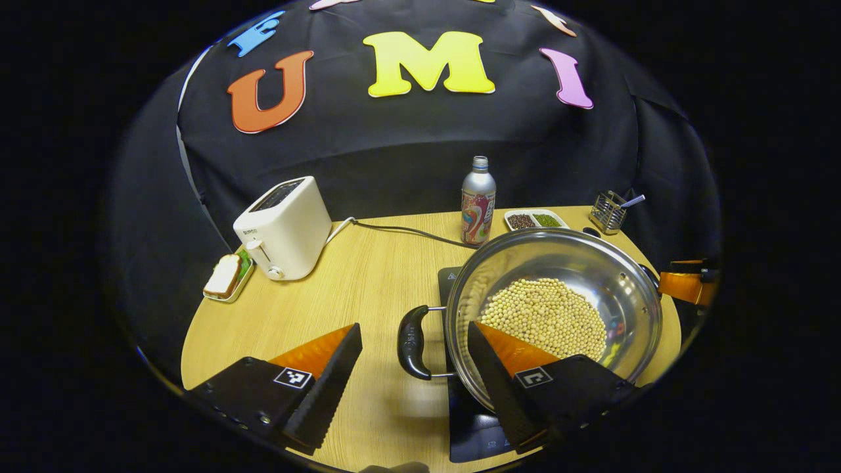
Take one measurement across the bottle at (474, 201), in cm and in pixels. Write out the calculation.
Real size ≈ 6.0 cm
Edge pixels: (461, 201), (495, 201)
Size in the image = 495 − 461 = 34 px
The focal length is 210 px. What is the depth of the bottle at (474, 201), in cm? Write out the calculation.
Distance from the camera = focal length × real size ÷ size in the image = 210 × 6.0 ÷ 34 = 37.1 cm
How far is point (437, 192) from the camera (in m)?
0.59
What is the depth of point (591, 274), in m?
0.22
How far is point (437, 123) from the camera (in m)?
0.48
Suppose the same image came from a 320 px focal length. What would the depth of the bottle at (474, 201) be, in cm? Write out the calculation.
Distance from the camera = focal length × real size ÷ size in the image = 320 × 6.0 ÷ 34 = 56.5 cm
